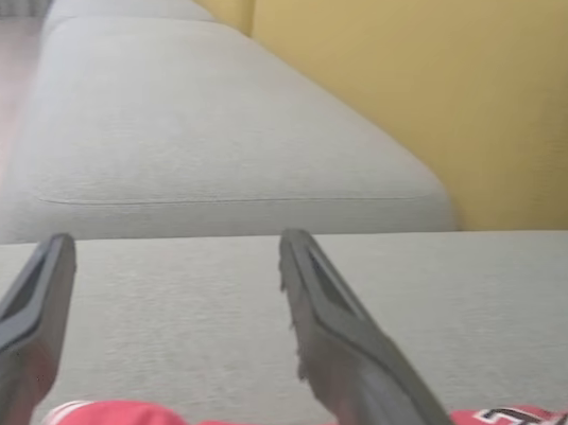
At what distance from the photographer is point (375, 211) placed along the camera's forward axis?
642 mm

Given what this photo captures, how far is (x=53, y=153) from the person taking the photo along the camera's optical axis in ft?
1.88

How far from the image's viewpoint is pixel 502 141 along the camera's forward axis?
69.5 cm

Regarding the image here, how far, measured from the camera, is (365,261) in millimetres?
425

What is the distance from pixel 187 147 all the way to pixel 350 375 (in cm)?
56.4

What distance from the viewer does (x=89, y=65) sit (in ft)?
2.88

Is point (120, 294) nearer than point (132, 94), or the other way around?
point (120, 294)

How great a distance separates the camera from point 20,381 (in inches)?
2.69

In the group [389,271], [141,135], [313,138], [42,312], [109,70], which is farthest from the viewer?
[109,70]

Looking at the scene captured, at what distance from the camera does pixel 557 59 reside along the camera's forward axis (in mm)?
629

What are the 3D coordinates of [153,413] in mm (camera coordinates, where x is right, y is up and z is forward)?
(-54, -84, 211)

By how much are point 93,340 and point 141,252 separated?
0.362ft

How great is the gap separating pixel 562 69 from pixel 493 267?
0.991 ft

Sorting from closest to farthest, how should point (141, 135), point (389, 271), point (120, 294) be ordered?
1. point (120, 294)
2. point (389, 271)
3. point (141, 135)

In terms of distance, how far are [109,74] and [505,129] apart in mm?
586

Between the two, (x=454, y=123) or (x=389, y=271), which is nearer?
(x=389, y=271)

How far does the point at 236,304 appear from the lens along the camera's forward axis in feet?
1.12

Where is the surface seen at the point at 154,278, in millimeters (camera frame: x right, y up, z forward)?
(-91, -47, 358)

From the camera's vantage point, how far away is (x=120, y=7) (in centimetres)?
158.3

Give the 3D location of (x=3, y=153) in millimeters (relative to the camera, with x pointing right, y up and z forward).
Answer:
(-794, 171, 1357)

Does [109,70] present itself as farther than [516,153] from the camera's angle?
Yes

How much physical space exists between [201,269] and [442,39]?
0.57 meters

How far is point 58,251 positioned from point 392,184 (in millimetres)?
603
